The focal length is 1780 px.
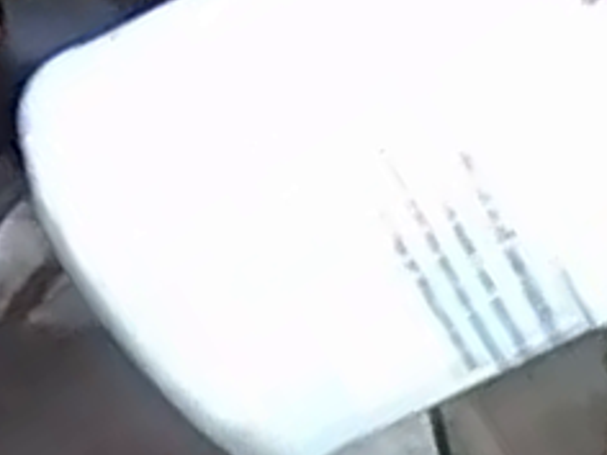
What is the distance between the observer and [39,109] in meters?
0.588

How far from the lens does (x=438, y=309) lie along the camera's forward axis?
1.975 ft

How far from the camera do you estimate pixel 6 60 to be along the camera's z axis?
1.113 metres

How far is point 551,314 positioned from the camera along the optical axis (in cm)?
62.0

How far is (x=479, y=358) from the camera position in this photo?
62.7 cm

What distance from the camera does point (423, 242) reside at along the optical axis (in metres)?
0.578

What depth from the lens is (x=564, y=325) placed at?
62.6 cm

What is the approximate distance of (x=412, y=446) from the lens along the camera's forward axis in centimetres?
97.9

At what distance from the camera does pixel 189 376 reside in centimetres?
60.4

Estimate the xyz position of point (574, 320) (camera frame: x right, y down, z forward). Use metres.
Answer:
(0.096, 0.033, 0.625)

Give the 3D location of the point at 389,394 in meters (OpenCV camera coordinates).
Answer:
(0.030, 0.059, 0.627)
